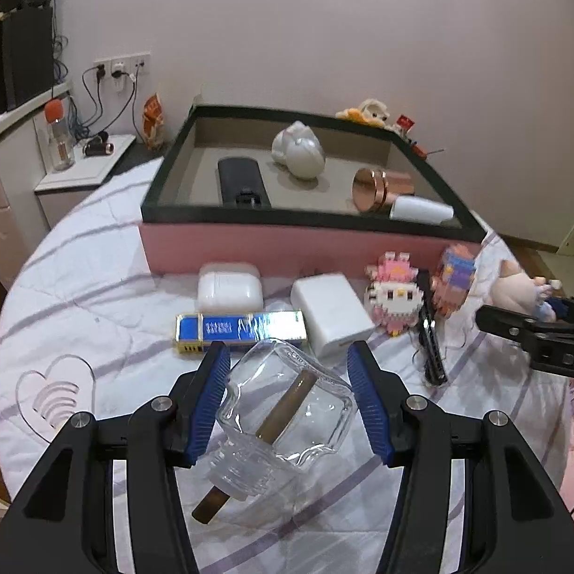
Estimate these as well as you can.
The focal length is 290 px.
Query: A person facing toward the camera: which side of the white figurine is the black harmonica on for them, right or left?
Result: Left.
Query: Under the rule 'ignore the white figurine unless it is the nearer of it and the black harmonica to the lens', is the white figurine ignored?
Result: Yes.
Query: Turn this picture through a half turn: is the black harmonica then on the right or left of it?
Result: Left.
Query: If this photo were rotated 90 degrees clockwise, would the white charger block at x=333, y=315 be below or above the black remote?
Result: Below.
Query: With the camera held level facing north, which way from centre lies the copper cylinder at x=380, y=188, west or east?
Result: East.
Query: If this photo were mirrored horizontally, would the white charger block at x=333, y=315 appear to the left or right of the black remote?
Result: Left.
